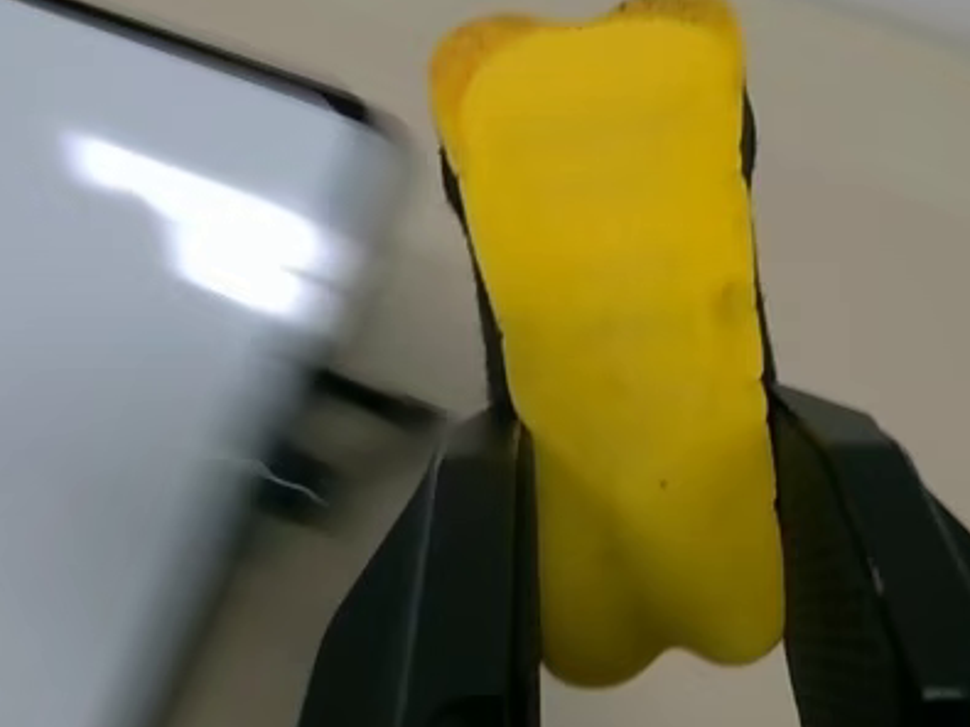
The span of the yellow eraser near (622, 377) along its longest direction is 6.0 centimetres.
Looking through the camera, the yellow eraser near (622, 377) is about 9.0 centimetres away.
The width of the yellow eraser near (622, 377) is 2.5 centimetres.
